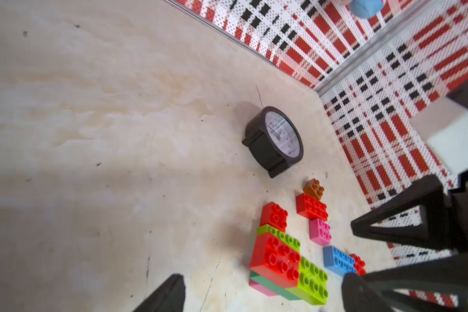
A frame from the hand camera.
> tcp to the small red block at (x=273, y=214) along the approach axis, how far
Report lengths in mm. Digits only.
154
> What is the distance that the fingertips are from the black round clock at (x=270, y=146), in mm? Digits only.
224
> I need to line up with the small red block at (x=273, y=214). How far sideways, in mm? Digits only. Use signs: + is right.
+16
